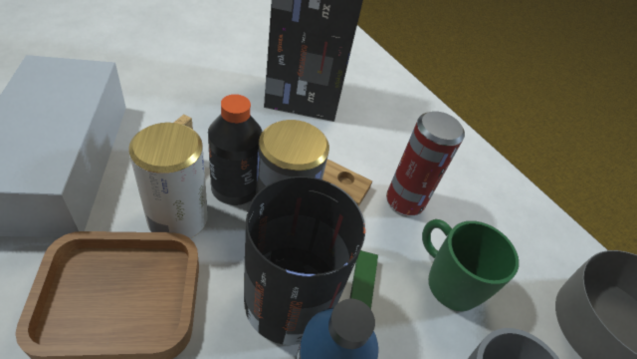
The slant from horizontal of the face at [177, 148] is 0°.
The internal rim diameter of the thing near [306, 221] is 3.7 inches.
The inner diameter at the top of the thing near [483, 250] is 2.6 inches.
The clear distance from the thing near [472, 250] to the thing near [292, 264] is 4.1 inches.
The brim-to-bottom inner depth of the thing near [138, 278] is 0.7 inches.
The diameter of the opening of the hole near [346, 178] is 0.9 inches.
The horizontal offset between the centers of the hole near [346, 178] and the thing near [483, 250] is 7.2 inches.
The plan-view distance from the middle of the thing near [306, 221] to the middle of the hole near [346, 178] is 6.9 inches.
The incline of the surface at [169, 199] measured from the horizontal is 90°.
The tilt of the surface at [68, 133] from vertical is 90°.
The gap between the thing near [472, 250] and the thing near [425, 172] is 1.6 inches.
